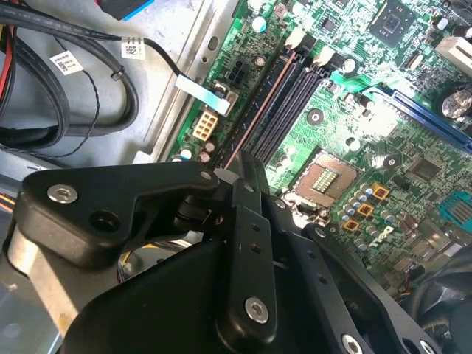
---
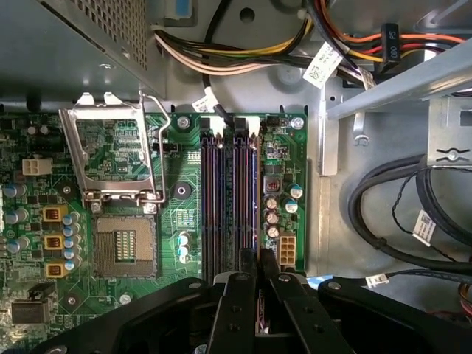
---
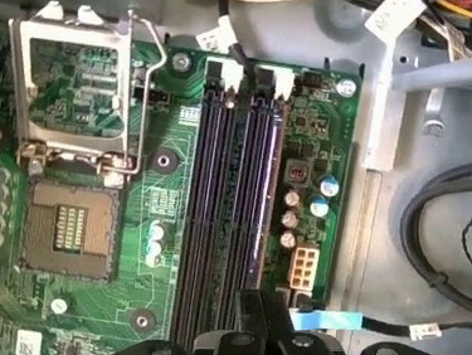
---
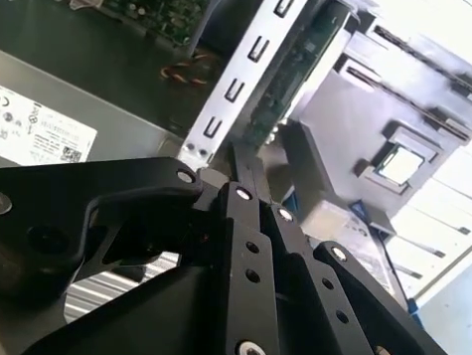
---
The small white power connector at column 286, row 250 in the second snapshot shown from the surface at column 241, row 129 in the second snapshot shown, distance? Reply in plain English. The 3D distance between the small white power connector at column 286, row 250 in the second snapshot shown and the surface at column 241, row 129 in the second snapshot shown comes to 7.9 centimeters.
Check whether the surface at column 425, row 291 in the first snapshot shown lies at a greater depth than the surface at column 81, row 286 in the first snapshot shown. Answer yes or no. Yes.
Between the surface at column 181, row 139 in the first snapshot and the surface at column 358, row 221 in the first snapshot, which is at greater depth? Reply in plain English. Between the surface at column 181, row 139 in the first snapshot and the surface at column 358, row 221 in the first snapshot, the one lying at greater depth is the surface at column 358, row 221 in the first snapshot.
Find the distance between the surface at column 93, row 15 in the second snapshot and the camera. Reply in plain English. The camera sees the surface at column 93, row 15 in the second snapshot at a depth of 9.4 centimeters.
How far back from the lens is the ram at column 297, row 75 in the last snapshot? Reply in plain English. Looking through the camera, the ram at column 297, row 75 in the last snapshot is about 28.7 centimeters away.
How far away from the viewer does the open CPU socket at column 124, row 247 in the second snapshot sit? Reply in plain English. The open CPU socket at column 124, row 247 in the second snapshot has a depth from the camera of 19.0 centimeters.
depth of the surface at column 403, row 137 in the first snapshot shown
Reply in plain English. The camera sees the surface at column 403, row 137 in the first snapshot shown at a depth of 21.7 centimeters.
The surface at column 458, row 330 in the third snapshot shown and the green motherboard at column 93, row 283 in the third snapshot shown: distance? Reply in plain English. From the surface at column 458, row 330 in the third snapshot shown to the green motherboard at column 93, row 283 in the third snapshot shown it is 17.6 centimeters.
